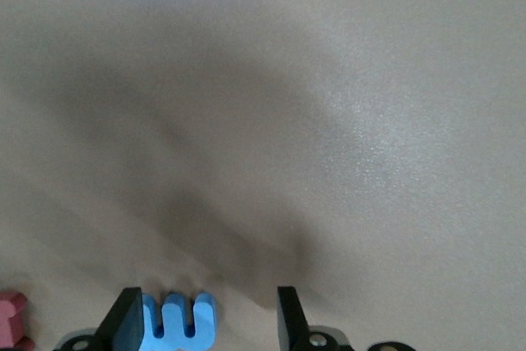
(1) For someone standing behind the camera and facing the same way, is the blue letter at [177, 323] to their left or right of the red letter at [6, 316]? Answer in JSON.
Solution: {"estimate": "right"}
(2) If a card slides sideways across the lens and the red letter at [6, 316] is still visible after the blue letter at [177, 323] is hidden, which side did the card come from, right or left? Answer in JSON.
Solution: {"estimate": "right"}
